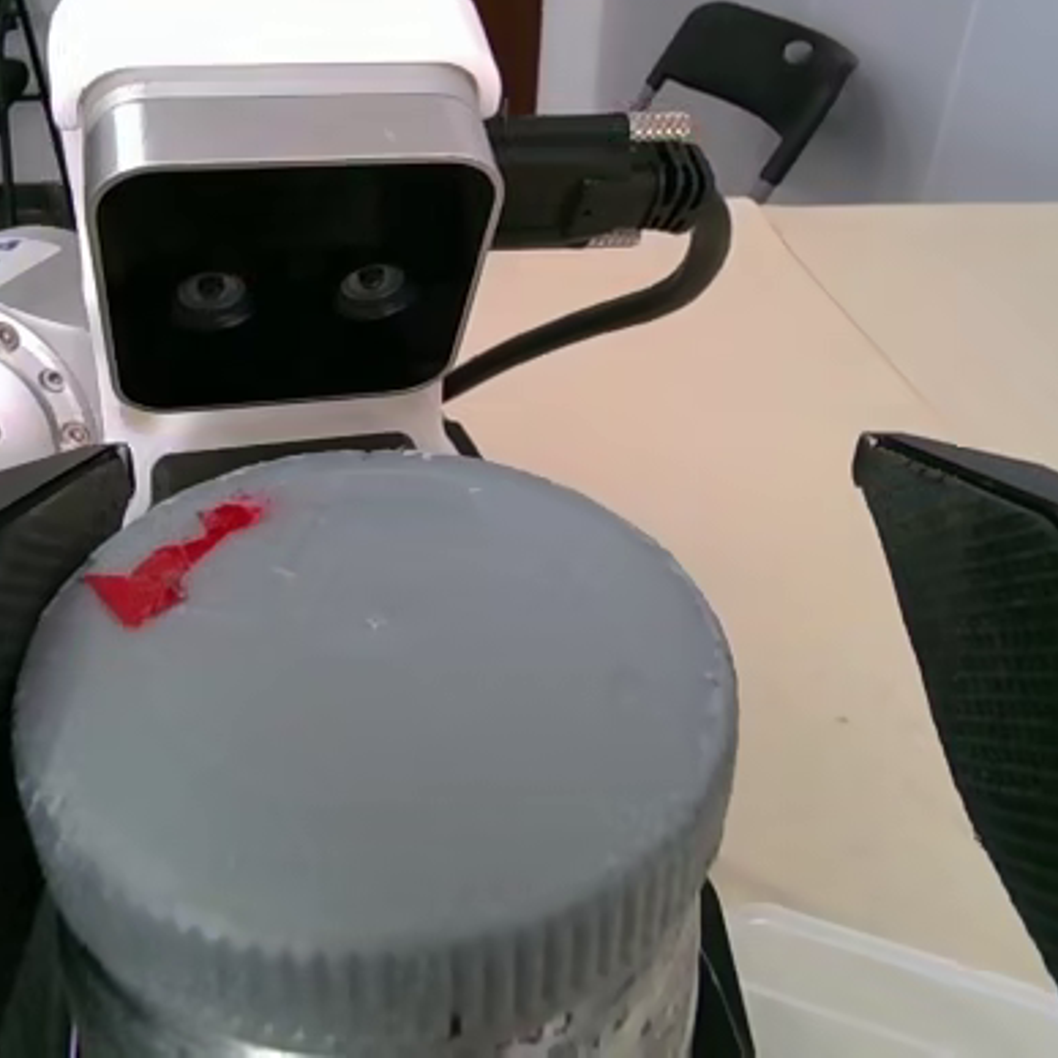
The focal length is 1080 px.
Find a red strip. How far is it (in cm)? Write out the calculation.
Pixel: (140, 595)
Edge pixels: (106, 606), (264, 519)
Size in pixels = sqrt((264 - 106)^2 + (606 - 519)^2) = 180 px
Real size: about 1.3 cm
Depth = focal length * real size / size in pixels = 1080 * 1.3 / 180 = 7.8 cm
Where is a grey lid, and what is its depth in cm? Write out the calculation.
Pixel: (394, 786)
Edge pixels: (17, 748), (734, 748)
Size in pixels = 734 - 17 = 717 px
Real size: about 4.4 cm
Depth = focal length * real size / size in pixels = 1080 * 4.4 / 717 = 6.6 cm
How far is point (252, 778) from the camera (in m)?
0.063
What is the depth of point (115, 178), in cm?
10.3
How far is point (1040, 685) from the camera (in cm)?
7.4
